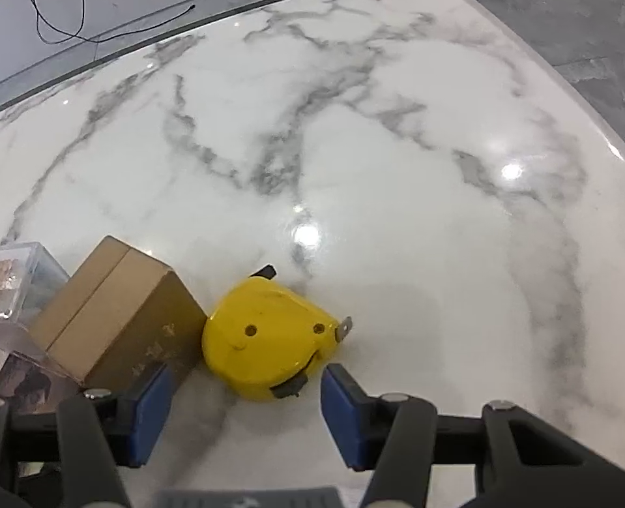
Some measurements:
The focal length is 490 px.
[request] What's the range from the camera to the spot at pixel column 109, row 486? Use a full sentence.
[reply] The camera's distance to the spot at pixel column 109, row 486 comes out to 5.9 cm.
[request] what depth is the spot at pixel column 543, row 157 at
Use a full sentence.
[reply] The camera depth at the spot at pixel column 543, row 157 is 26.2 cm.
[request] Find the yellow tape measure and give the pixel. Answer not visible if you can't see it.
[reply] column 266, row 351
